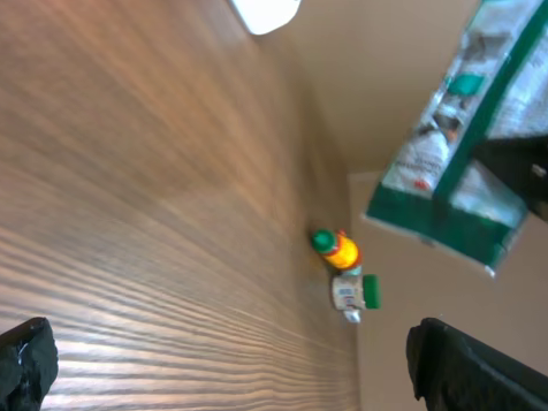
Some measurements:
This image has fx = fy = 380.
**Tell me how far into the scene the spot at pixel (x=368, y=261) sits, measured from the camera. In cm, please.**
102.5 centimetres

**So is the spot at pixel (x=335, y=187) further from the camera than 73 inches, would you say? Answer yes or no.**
No

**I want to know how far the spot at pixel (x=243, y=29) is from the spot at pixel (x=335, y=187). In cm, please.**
50.7 centimetres

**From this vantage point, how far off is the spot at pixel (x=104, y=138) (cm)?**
22.5 centimetres

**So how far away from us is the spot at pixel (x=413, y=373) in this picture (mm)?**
103 millimetres

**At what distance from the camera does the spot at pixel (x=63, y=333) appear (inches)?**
7.2 inches

